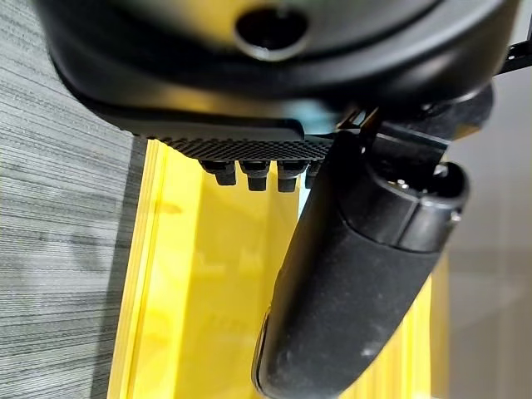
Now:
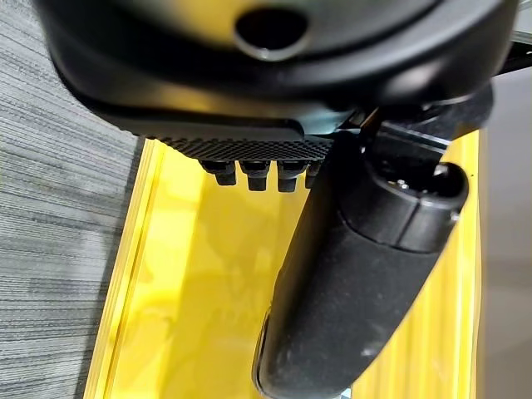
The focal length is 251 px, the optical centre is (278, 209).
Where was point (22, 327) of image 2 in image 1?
[38, 340]
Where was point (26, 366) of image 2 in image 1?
[44, 375]
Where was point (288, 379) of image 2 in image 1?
on the gripper
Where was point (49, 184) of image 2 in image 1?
[52, 204]
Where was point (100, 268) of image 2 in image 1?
[105, 278]
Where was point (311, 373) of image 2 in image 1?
on the gripper
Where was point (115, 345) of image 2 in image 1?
[131, 347]
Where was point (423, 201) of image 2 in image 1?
on the gripper
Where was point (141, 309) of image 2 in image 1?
[152, 314]
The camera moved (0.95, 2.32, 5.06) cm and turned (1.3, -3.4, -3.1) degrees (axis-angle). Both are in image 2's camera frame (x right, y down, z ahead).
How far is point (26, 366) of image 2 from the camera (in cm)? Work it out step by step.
In image 1: (44, 375)
Lens distortion: too large to triangulate
Estimated depth ~ 38.5 cm
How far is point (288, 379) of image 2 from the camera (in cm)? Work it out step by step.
In image 1: it moves with the camera, so can't triangulate
Estimated depth ~ 7.9 cm
